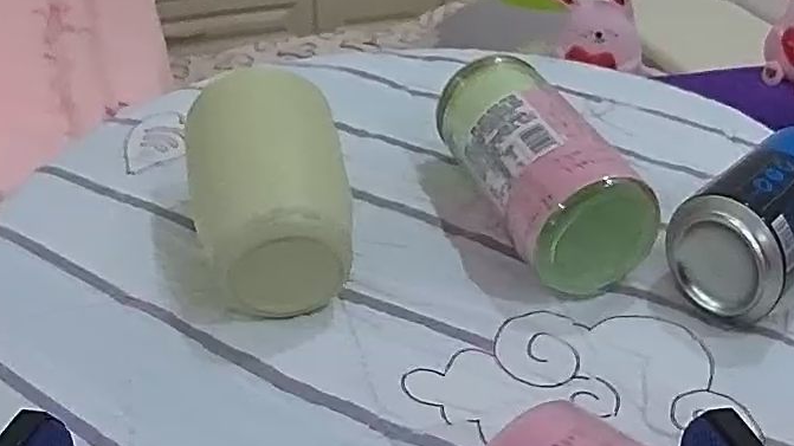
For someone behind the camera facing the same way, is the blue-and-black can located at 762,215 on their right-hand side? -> yes
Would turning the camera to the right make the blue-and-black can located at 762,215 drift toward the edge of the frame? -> no
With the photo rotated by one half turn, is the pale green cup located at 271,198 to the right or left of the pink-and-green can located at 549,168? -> right
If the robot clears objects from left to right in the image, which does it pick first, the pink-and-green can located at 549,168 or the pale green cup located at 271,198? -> the pale green cup
